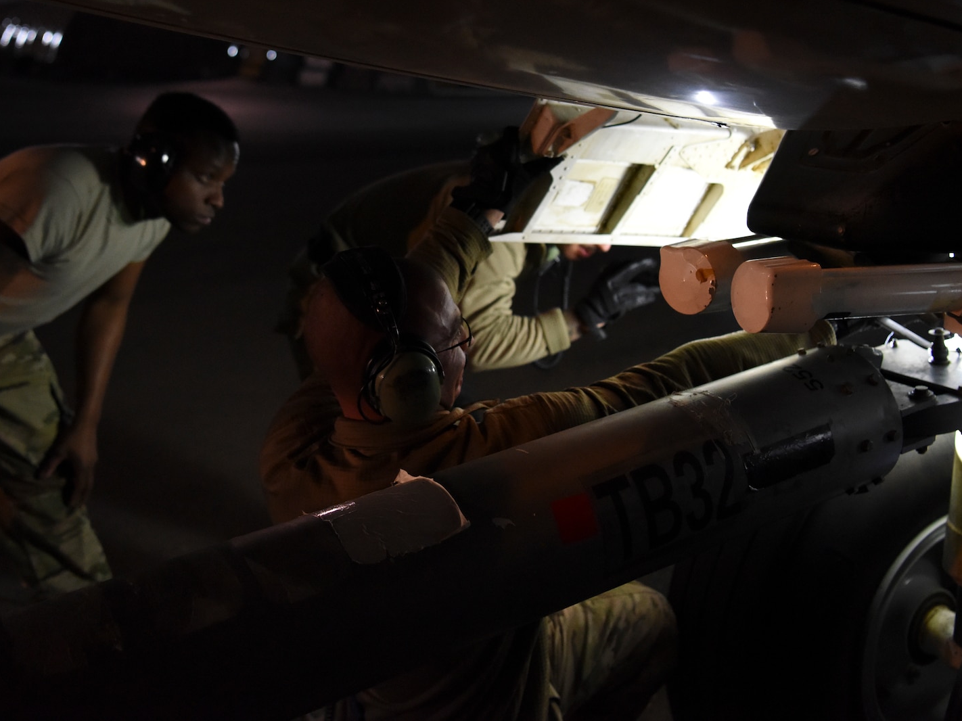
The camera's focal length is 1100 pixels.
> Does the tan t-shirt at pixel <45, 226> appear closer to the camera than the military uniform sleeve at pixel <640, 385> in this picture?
no
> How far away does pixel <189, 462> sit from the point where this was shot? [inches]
107.0in
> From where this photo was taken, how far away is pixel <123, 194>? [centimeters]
206.8cm
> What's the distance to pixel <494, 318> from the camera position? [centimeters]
240.7cm
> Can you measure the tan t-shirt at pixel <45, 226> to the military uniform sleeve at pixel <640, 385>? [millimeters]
1064mm
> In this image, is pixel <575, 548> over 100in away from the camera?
no
